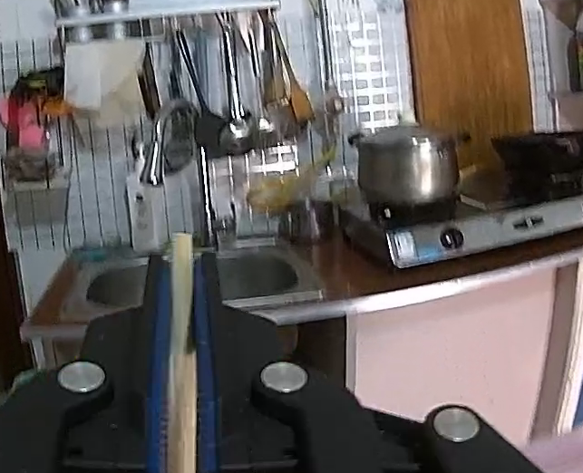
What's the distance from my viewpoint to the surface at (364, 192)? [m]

1.309 meters.

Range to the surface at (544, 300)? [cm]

127.1 centimeters from the camera.

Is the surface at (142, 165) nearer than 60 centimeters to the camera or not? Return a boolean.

False

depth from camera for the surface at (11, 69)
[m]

Around 1.342 meters.

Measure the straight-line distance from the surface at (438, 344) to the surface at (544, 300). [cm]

Straight line: 31.4 centimeters.

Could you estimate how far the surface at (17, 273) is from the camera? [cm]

Somewhere near 149.4 centimeters.

